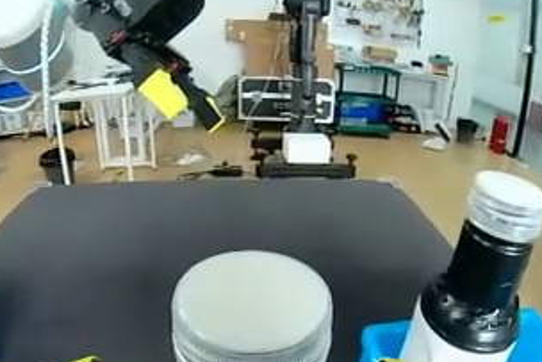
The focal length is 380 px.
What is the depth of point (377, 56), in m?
3.888
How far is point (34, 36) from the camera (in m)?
0.361
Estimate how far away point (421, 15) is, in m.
3.662
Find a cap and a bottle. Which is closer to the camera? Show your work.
Cap: at (250, 307), depth: about 8.5 cm
Bottle: at (464, 323), depth: about 16.3 cm
Depths: 8.5 < 16.3
Answer: cap
